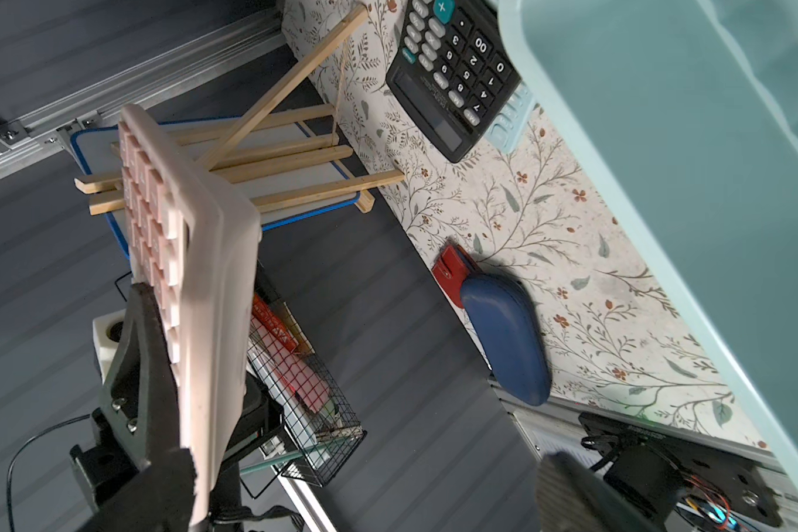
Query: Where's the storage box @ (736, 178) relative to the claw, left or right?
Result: right
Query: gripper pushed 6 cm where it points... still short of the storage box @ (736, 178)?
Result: yes
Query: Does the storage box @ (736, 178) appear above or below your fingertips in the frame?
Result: above
